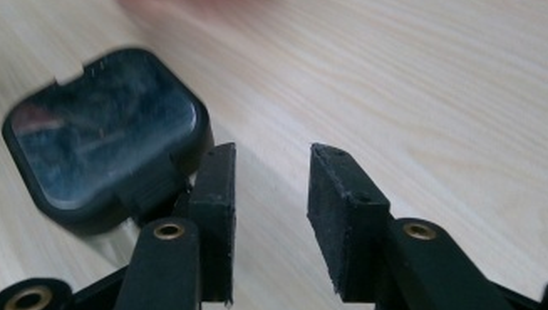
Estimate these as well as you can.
| camera depth of the black lid at x=104, y=131 | 13.7 cm |
| far object the point at x=431, y=148 vs the point at x=87, y=25 | the point at x=87, y=25 |
| d(the black lid at x=104, y=131, the point at x=79, y=113) | 1.6 cm |
| the point at x=310, y=250-to-point at x=317, y=69 depth gap | 7.5 cm |
| distant one of the point at x=419, y=242, the point at x=290, y=67 | the point at x=290, y=67 |
| range to the point at x=79, y=113 | 14.2 cm |
| Euclidean the point at x=317, y=69–the point at x=431, y=148 | 9.8 cm |
| 3D dist the point at x=419, y=242 to the point at x=290, y=67 | 22.4 cm |
